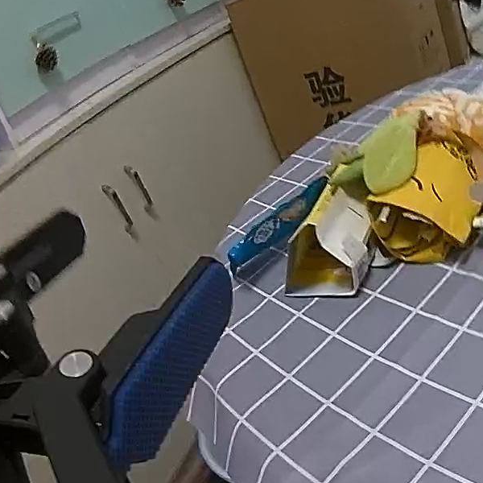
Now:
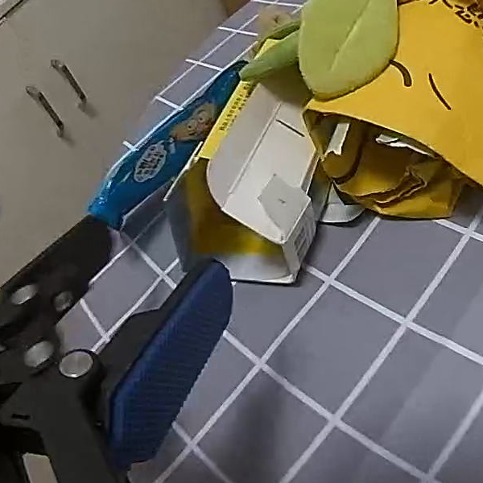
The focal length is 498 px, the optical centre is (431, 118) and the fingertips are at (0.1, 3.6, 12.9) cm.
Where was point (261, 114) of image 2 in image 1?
[341, 203]
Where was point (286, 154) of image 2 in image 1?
[354, 224]
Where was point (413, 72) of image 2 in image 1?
[423, 183]
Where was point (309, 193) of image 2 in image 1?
[366, 245]
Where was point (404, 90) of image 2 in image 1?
[418, 192]
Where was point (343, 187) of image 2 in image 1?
[385, 242]
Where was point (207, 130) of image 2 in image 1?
[305, 213]
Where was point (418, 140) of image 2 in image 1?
[425, 216]
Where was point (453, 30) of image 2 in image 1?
[447, 160]
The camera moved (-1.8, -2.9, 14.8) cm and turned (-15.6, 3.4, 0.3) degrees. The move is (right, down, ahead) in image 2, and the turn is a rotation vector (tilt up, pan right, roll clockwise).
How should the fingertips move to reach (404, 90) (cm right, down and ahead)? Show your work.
In image 1: (418, 192)
Lens distortion: small
Corrected for the turn = (418, 192) rotated by (15.6, -3.4, -0.3) degrees = (388, 56)
Disparity in y = 56 − 90 = -34 px
Pixels from centre = 56 − 118 = -62 px
Depth = (focal length × move down − pixels from centre × move ahead) / disparity = (498 × (-2.9) − (-62) × 14.8) / (-34) = (-1444.2 − (-917.6)) / (-34) = -526.6 / (-34) = 15.5 cm
Right of the camera = (x − centre x) × depth / focal length = (404 − 431) × 15.5 / 498 = -0.8 cm
Down from the camera = (y − centre y) × depth / focal length = (90 − 118) × 15.5 / 498 = -0.9 cm
Offset = (right, down, depth) − fingertips = (-0.8, -0.9, 15.5) − (0.1, 3.6, 12.9) = (-0.9, -4.5, 2.6) cm
Between the fingers? no
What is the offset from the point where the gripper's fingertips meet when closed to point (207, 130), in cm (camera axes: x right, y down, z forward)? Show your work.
In image 1: (305, 213)
Lens distortion: too large to triangulate
Depth by eye ≈ 21.5 cm
Right of the camera ≈ -10.4 cm
Down from the camera ≈ 0.6 cm
Offset = (right, down, depth) − fingertips = (-10.4, 0.6, 21.5) − (0.1, 3.6, 12.9) = (-10.5, -3.0, 8.6) cm
Between the fingers? no
